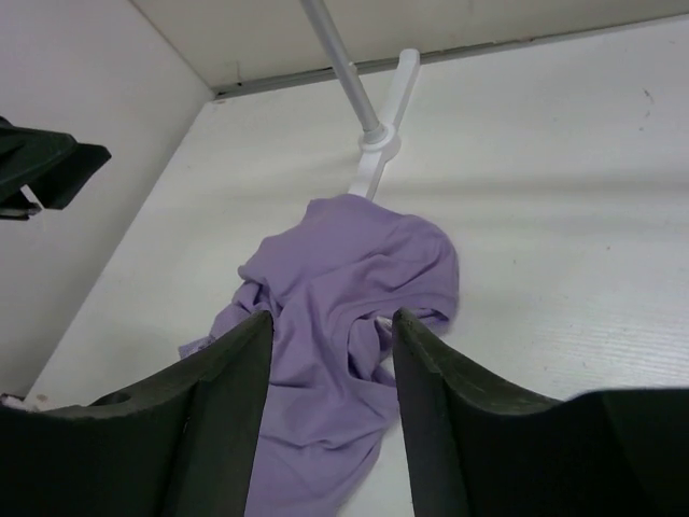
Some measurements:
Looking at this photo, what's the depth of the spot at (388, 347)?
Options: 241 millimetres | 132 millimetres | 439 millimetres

439 millimetres

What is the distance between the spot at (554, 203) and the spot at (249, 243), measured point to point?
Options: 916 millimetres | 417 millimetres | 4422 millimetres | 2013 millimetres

417 millimetres

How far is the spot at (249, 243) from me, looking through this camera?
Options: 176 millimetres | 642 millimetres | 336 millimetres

642 millimetres

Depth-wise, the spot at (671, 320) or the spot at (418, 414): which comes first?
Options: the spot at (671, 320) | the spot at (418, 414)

the spot at (418, 414)

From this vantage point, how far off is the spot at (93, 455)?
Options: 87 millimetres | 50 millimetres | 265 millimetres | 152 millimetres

50 millimetres

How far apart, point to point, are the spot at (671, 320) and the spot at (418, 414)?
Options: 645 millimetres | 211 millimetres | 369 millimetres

369 millimetres

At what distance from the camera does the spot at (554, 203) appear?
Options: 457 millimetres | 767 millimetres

457 millimetres

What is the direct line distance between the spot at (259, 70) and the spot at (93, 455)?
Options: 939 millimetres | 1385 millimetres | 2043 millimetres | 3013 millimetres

939 millimetres

